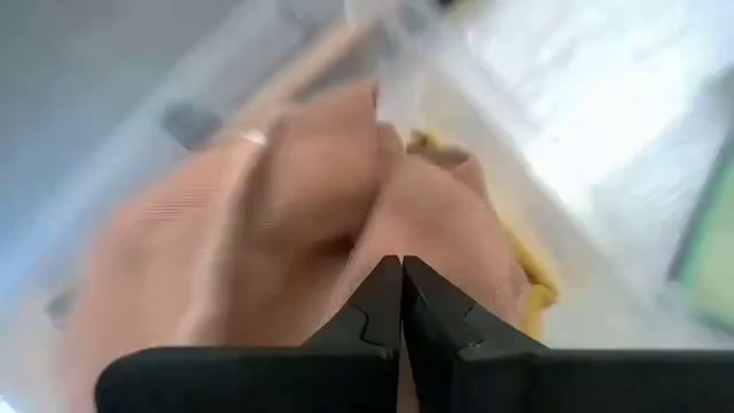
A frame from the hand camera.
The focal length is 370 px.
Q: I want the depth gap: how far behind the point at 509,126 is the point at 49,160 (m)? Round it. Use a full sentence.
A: Along the optical axis, the point at 49,160 lies beyond the point at 509,126 by 0.05 m.
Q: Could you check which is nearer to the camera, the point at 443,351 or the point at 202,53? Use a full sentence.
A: Of the point at 443,351 and the point at 202,53, nearest the camera position is the point at 443,351.
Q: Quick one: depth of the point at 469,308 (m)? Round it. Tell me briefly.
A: The depth of the point at 469,308 is 0.07 m.
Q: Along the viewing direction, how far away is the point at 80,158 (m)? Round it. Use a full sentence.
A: From where the picture was taken, the point at 80,158 is about 0.30 m away.
